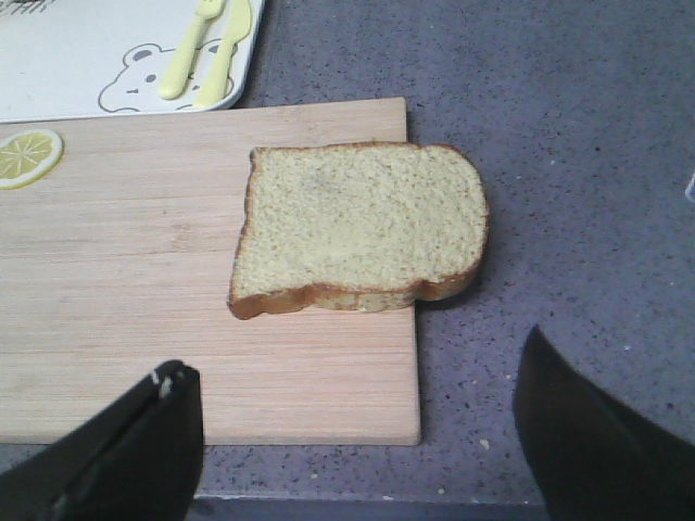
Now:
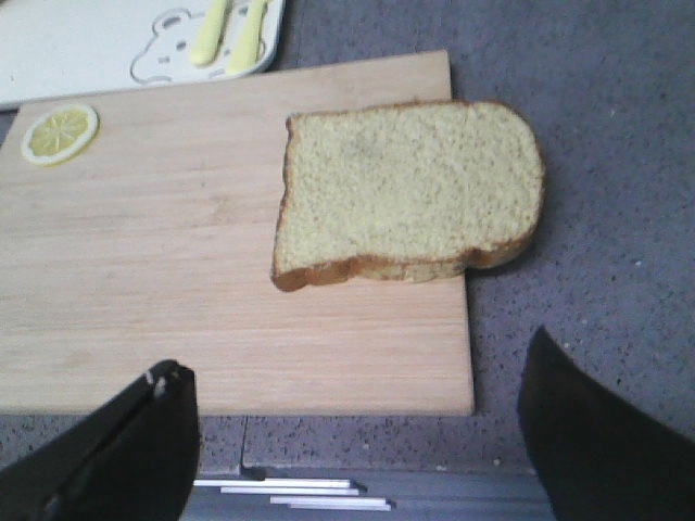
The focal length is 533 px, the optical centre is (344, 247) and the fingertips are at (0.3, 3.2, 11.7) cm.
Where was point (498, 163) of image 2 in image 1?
[447, 202]
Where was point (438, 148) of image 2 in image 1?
[392, 185]
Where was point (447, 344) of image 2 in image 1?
[396, 372]
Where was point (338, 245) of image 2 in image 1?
[294, 274]
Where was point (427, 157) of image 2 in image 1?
[382, 194]
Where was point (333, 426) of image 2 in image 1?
[283, 455]
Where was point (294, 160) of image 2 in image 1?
[256, 191]
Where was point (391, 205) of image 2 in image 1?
[347, 237]
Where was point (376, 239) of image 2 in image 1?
[331, 268]
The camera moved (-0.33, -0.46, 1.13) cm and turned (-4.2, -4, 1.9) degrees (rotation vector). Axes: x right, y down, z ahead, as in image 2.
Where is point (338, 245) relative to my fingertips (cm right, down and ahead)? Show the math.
Match in image 1: (294, 274)
Lens distortion: small
Corrected for the turn = (294, 274) rotated by (4.2, 4, -1.9) degrees = (332, 236)
Parallax in y = 236 - 245 = -9 px, too small to triangulate
Depth by eye ~ 27.6 cm
Right of the camera = (x - centre x) * depth / focal length = (338 - 344) * 27.6 / 533 = -0.3 cm
Down from the camera = (y - centre y) * depth / focal length = (245 - 247) * 27.6 / 533 = -0.1 cm
Offset = (right, down, depth) - fingertips = (-0.3, -0.1, 27.6) - (0.3, 3.2, 11.7) = (-0.6, -3.3, 15.9) cm
Would the fingertips close on that exact spot? no
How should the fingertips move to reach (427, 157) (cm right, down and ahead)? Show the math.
Match in image 1: (382, 194)
Lens distortion: small
Corrected for the turn = (382, 194) rotated by (4.2, 4, -1.9) degrees = (418, 152)
Parallax in x = 418 - 427 = -9 px, too small to triangulate
Depth by eye ~ 29.1 cm
Right of the camera = (x - centre x) * depth / focal length = (427 - 344) * 29.1 / 533 = 4.5 cm
Down from the camera = (y - centre y) * depth / focal length = (157 - 247) * 29.1 / 533 = -4.9 cm
Offset = (right, down, depth) - fingertips = (4.5, -4.9, 29.1) - (0.3, 3.2, 11.7) = (4.2, -8.1, 17.4) cm
Would the fingertips close on that exact spot? no
